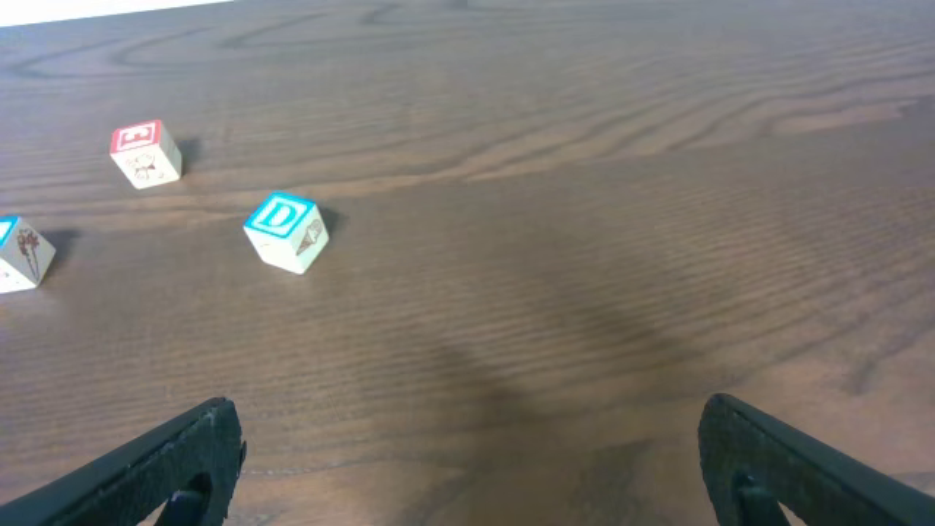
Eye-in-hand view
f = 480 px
What is the current distance between the fingertips and the block at pixel (x=284, y=227)? Tell me briefly. approx 19.3 centimetres
Please report the left/right offset of the cube at pixel (x=27, y=253) from the gripper. Tell me briefly. Best guess: 25.1 centimetres to the left.
if the hand moves 9 centimetres straight ahead, does it still fall short of the cube at pixel (x=27, y=253) Yes
